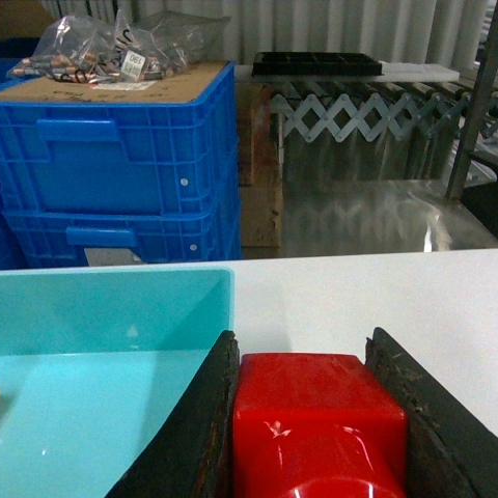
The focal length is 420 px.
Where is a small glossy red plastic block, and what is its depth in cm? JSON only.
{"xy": [321, 431], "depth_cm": 7.2}
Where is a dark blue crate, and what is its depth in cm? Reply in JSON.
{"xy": [55, 239], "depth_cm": 63.5}
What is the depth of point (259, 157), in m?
1.060
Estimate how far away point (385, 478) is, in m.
0.066
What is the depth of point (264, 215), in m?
1.062
